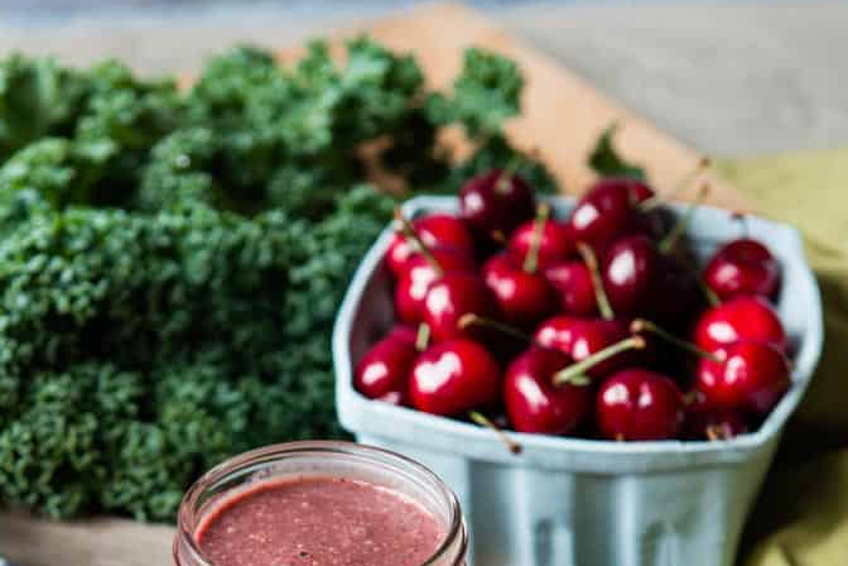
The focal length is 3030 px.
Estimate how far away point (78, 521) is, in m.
0.866
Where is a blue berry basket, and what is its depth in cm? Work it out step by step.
Pixel: (584, 476)
Opposite edges: (340, 422), (769, 464)
Span in pixels = √((769 − 340)² + (464 − 422)²) = 431 px
Physical span ≈ 12.0 cm
Distance = focal length × physical span ÷ span in pixels = 3030 × 12.0 ÷ 431 = 84.4 cm
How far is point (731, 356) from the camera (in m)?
0.837
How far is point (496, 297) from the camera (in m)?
0.867
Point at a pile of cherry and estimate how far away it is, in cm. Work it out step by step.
Pixel: (579, 320)
Opposite edges: (396, 300), (788, 344)
Span in pixels = √((788 − 396)² + (344 − 300)²) = 394 px
Physical span ≈ 11.2 cm
Distance = focal length × physical span ÷ span in pixels = 3030 × 11.2 ÷ 394 = 86.1 cm
